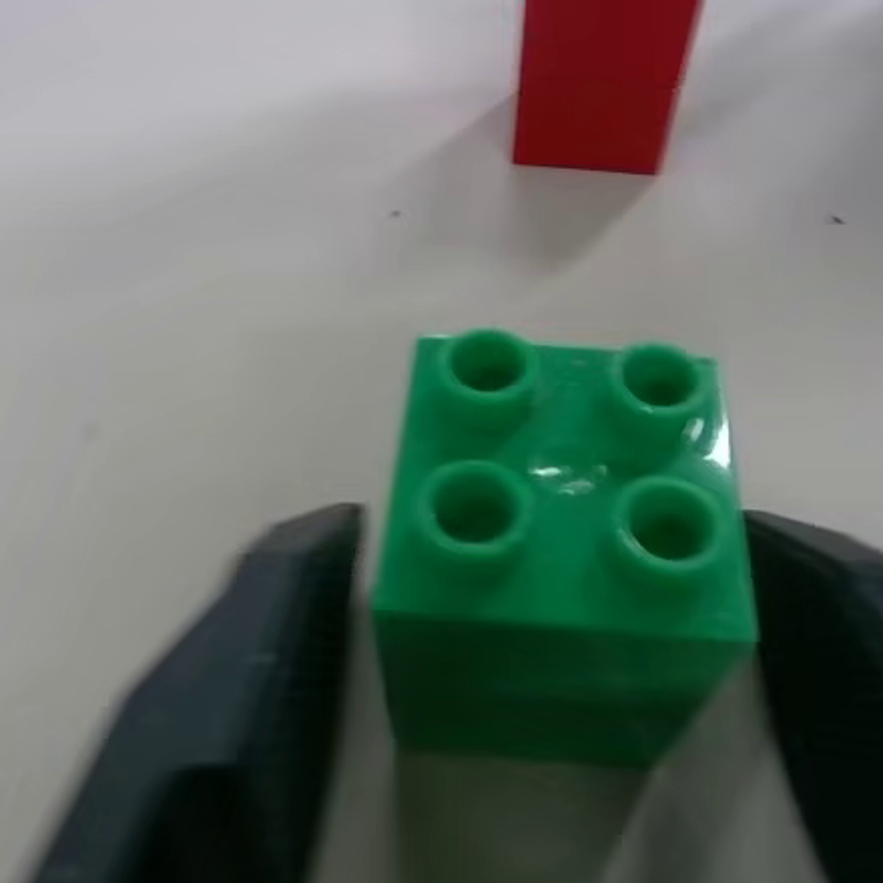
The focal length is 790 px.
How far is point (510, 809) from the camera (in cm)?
9.1
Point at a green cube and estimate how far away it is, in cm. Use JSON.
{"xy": [562, 597], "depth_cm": 7.2}
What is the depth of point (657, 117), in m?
0.146
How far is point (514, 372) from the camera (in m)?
0.087
